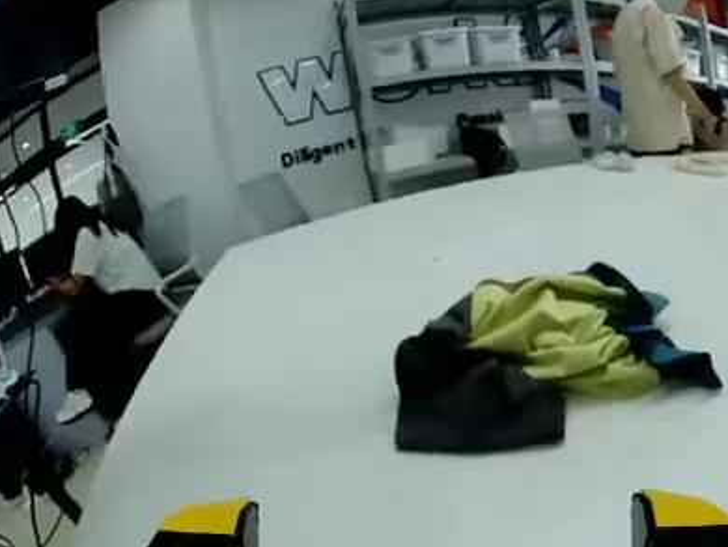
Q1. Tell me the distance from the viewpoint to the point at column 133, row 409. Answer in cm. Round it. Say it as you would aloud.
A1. forty-four centimetres

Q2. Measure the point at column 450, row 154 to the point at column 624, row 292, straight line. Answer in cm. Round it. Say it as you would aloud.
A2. two hundred thirty centimetres

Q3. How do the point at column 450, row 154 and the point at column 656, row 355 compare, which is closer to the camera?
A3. the point at column 656, row 355

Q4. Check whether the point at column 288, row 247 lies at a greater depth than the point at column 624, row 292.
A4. yes

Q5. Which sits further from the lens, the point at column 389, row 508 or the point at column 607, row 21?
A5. the point at column 607, row 21

